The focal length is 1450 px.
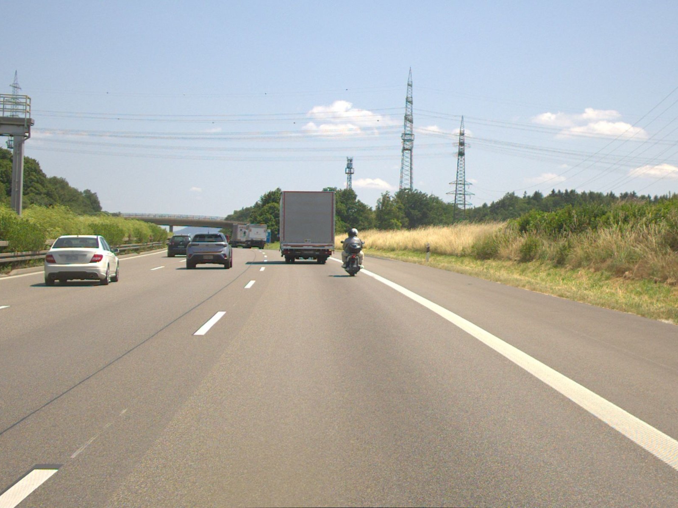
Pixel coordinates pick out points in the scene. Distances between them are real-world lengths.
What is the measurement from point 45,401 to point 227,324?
10.2 meters

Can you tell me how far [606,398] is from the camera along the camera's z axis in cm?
1325

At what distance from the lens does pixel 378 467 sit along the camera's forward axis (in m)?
9.25

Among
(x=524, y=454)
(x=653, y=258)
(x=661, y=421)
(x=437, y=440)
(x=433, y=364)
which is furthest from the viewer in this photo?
(x=653, y=258)

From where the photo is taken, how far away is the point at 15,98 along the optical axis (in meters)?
62.3

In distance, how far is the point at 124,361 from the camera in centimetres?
1666

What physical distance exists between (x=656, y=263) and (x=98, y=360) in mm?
27531

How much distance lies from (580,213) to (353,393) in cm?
4690

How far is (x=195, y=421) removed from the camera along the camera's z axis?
11.6 m

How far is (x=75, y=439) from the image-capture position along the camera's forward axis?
10.6 metres

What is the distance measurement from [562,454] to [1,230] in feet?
142

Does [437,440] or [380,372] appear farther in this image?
[380,372]

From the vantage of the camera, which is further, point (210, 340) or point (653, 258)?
point (653, 258)

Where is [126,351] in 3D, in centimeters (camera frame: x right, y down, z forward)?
(-263, 119, 1797)

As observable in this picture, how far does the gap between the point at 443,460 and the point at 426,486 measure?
978 mm

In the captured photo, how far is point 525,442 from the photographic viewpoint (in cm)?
1042

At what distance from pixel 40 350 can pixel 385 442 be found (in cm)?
873

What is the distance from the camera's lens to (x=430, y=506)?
799cm

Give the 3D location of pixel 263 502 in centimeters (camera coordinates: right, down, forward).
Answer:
(-42, 138, 811)

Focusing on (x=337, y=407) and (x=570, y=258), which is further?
(x=570, y=258)

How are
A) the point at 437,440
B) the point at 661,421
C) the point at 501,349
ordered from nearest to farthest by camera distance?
the point at 437,440
the point at 661,421
the point at 501,349

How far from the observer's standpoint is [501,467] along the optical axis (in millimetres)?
9321

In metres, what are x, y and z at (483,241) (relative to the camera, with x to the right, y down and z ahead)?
(7.73, -0.63, 77.51)
